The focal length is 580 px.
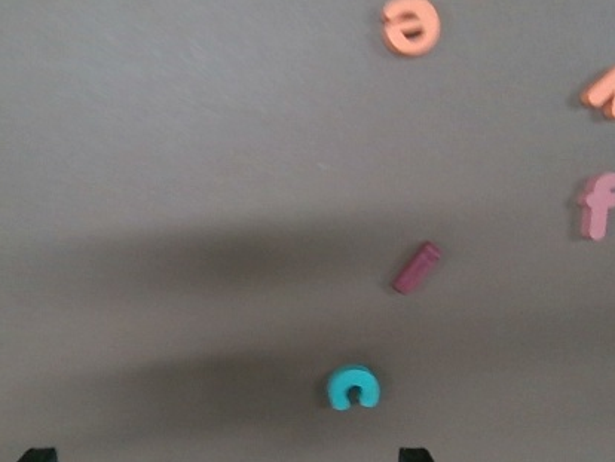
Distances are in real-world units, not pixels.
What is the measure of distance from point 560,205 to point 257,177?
0.154m

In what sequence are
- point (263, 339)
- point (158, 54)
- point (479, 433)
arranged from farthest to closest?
point (479, 433) > point (263, 339) > point (158, 54)

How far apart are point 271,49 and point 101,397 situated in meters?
0.185

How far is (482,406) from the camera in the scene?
308 millimetres

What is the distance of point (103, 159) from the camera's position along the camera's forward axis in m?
0.259

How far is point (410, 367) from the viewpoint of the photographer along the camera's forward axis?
11.75 inches

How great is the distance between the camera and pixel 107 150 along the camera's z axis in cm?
25.9

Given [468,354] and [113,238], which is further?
[468,354]

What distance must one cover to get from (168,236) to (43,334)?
76 millimetres

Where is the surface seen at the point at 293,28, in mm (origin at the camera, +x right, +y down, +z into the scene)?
(-7, -93, 265)

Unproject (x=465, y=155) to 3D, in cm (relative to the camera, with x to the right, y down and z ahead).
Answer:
(7.7, -3.7, 28.7)

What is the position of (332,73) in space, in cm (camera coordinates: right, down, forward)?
(1.1, -7.3, 27.1)

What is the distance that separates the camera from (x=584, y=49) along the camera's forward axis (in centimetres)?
29.0

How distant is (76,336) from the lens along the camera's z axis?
0.880ft

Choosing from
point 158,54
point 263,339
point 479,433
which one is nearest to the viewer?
point 158,54

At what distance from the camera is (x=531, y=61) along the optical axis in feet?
0.939

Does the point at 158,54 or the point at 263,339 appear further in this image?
the point at 263,339

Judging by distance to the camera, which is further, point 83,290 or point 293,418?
point 293,418

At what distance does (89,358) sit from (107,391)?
0.019 m

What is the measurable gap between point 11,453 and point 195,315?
0.377 feet

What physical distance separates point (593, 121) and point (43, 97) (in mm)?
264

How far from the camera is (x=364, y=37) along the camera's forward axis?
27.1 cm

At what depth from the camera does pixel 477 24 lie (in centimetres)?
27.9
